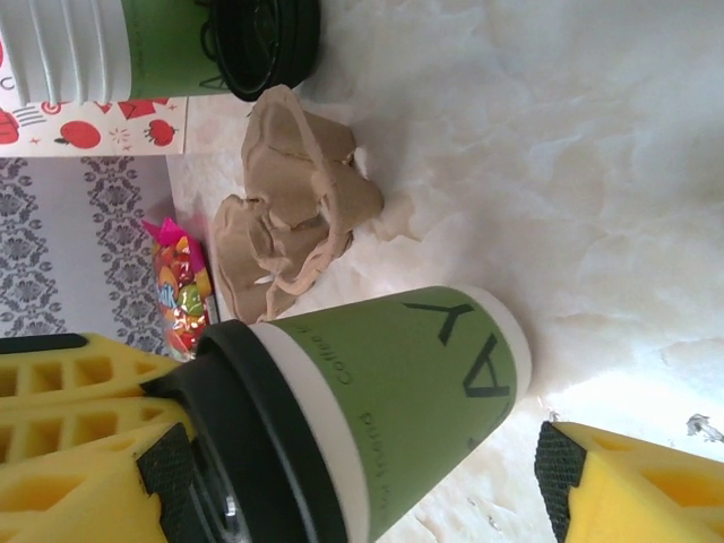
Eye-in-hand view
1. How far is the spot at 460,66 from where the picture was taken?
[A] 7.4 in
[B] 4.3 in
[A]
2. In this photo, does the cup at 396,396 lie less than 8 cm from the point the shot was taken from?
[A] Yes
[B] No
[B]
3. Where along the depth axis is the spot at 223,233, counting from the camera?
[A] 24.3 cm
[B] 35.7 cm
[B]
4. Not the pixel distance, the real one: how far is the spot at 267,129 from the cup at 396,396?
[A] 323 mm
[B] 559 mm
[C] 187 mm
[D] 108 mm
[C]
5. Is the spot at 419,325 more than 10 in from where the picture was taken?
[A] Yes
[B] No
[B]
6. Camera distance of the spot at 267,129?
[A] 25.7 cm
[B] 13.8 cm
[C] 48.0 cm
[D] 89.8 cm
[A]
